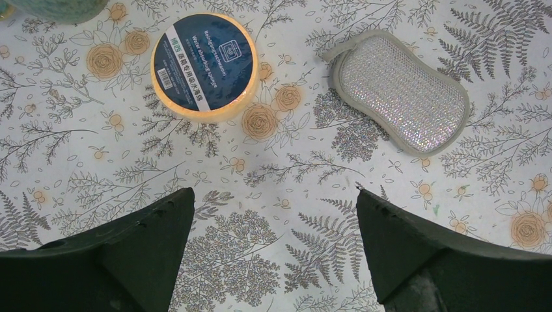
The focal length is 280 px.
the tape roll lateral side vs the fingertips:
left
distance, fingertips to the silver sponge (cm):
21.4
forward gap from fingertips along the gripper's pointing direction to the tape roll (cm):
16.0
